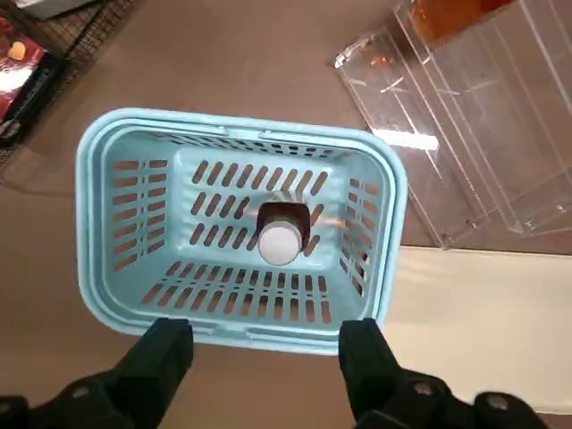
the shopping basket located at (239, 237) distance to camera:
20.7 inches
distance from point (421, 164) to the shopping basket located at (239, 237):
11.3 inches
point (238, 224) distance from point (122, 164):
7.2 inches
